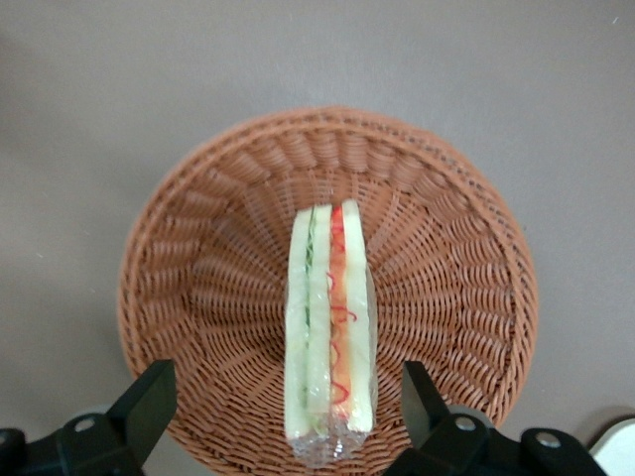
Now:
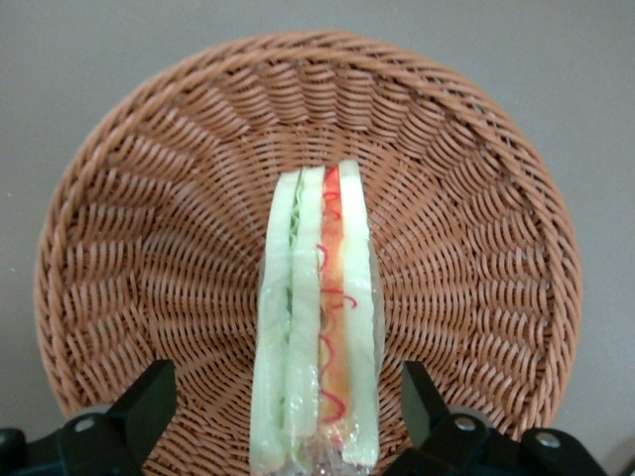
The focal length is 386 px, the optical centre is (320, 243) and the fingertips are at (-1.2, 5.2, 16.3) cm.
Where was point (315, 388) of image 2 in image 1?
[327, 381]
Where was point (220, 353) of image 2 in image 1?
[257, 351]
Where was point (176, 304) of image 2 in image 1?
[219, 314]
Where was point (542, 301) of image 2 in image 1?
[507, 306]
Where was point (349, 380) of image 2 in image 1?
[351, 374]
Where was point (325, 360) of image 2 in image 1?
[334, 360]
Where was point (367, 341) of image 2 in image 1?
[364, 346]
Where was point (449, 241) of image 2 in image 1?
[436, 256]
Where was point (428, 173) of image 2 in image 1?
[416, 202]
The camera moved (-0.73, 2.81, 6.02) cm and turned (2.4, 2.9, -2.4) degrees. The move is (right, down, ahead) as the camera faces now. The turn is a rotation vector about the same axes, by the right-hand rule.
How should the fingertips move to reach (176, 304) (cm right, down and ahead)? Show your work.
In image 1: (219, 314)
Lens distortion: small
Without the rotation = (219, 314) rotated by (-2.4, -2.9, 2.4) degrees = (194, 327)
Parallax in y = 327 − 304 = 23 px
Pixels from centre = 327 − 243 = 84 px
Depth = (focal length × move down − pixels from centre × move ahead) / parallax = (386 × 2.81 − 84 × 6.02) / 23 = (1084.66 − 505.68) / 23 = 578.98 / 23 = 25.2 cm
Right of the camera = (x − centre x) × depth / focal length = (176 − 320) × 25.2 / 386 = -9.4 cm
Down from the camera = (y − centre y) × depth / focal length = (304 − 243) × 25.2 / 386 = 4.0 cm
Offset = (right, down, depth) − fingertips = (-9.4, 4.0, 25.2) − (-1.2, 5.2, 16.3) = (-8.2, -1.2, 8.9) cm
Between the fingers? no
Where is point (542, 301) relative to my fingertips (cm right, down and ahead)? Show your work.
In image 1: (507, 306)
Lens distortion: small
Without the rotation = (507, 306) rotated by (-2.4, -2.9, 2.4) degrees = (482, 328)
Parallax in x = 482 − 542 = -60 px
Pixels from centre = 482 − 320 = 162 px
Depth = (focal length × move right − pixels from centre × move ahead) / parallax = (386 × (-0.73) − 162 × 6.02) / (-60) = (-281.78 − 975.24) / (-60) = -1257.02 / (-60) = 21.0 cm
Right of the camera = (x − centre x) × depth / focal length = (542 − 320) × 21.0 / 386 = 12.1 cm
Down from the camera = (y − centre y) × depth / focal length = (301 − 243) × 21.0 / 386 = 3.2 cm
Offset = (right, down, depth) − fingertips = (12.1, 3.2, 21.0) − (-1.2, 5.2, 16.3) = (13.3, -2.0, 4.7) cm
Between the fingers? no
